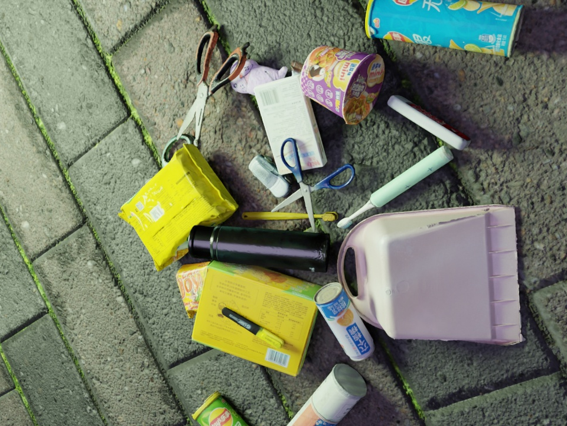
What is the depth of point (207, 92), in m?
0.960
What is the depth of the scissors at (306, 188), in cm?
92.3
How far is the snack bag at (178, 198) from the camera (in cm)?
103.9
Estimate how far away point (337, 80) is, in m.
0.800
